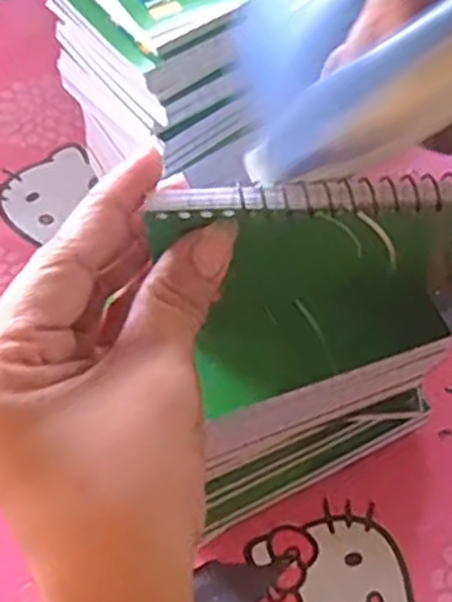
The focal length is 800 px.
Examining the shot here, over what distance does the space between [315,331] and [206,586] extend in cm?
13.9

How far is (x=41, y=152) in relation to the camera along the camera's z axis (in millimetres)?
503

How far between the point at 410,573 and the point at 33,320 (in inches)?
9.17

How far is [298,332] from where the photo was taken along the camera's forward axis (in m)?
0.30

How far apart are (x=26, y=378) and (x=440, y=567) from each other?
9.29 inches

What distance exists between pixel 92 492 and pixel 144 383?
1.17 inches

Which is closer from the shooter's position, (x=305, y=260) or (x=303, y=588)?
(x=305, y=260)

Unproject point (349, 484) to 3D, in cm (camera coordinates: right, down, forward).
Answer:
(6.0, 8.8, 38.5)

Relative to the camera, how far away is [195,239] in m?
0.24

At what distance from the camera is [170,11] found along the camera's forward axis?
333 mm

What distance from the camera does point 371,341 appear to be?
0.961 feet

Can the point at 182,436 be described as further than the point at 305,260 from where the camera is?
No

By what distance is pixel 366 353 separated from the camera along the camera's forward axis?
29.1cm

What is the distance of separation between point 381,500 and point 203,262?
19.3cm

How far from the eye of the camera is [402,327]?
0.30 metres

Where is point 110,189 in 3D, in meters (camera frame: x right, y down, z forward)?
(-0.032, -0.031, 0.224)

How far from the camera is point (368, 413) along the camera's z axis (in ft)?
1.16

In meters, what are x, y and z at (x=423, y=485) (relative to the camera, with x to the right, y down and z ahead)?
(0.095, 0.089, 0.382)

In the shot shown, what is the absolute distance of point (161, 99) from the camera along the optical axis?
33.1 centimetres

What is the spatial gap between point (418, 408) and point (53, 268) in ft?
0.65

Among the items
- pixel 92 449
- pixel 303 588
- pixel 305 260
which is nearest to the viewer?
pixel 92 449

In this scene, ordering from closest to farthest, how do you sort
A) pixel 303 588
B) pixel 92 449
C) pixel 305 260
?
1. pixel 92 449
2. pixel 305 260
3. pixel 303 588
